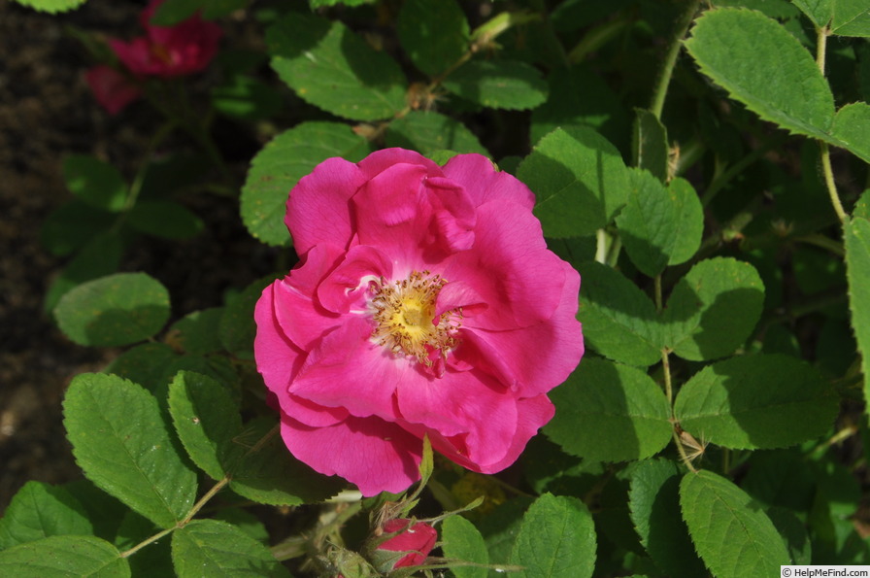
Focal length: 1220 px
The flower center disc measures 2.1 cm across.
Tip to tip, the green leaf at pixel 757,403 measures about 3.7 cm.
The width across the green leaf at pixel 757,403 works out to 2.1 cm.
